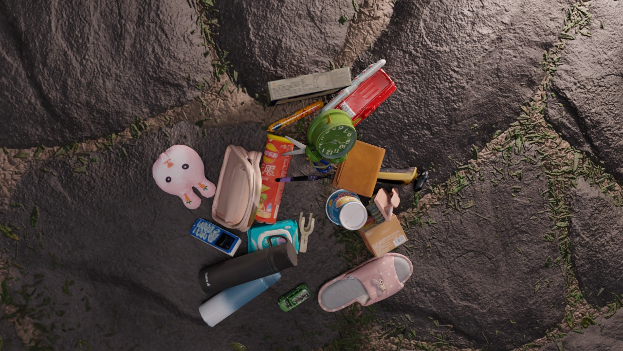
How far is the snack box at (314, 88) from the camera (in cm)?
103.4
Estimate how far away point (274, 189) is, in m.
1.073
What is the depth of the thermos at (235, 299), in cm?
114.2
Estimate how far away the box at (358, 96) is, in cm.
109.9
